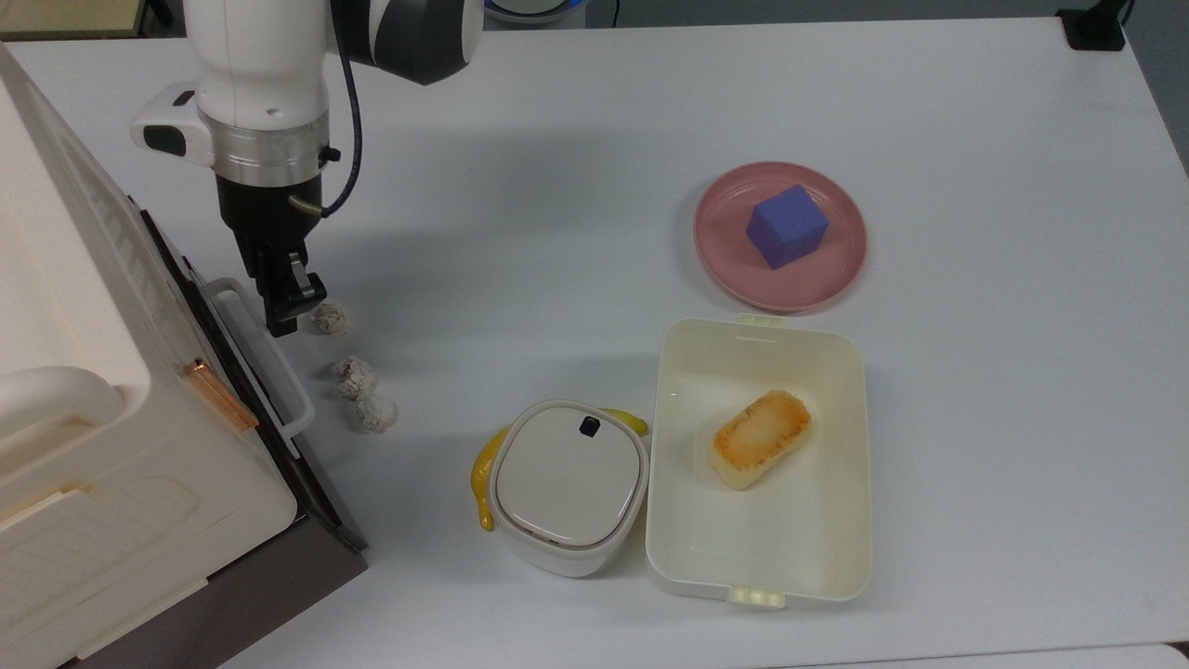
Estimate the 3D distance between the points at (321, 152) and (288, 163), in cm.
2.9
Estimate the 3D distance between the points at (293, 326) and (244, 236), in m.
0.12
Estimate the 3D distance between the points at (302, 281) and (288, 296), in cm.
1.7
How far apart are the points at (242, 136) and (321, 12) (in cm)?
9.7
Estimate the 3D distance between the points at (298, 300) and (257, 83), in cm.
17.6
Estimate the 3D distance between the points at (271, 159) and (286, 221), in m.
0.06
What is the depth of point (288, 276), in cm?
66.3
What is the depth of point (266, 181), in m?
0.58
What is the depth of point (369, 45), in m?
0.59
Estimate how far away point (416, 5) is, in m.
0.56
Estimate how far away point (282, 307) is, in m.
0.67
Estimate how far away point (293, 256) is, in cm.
64.4
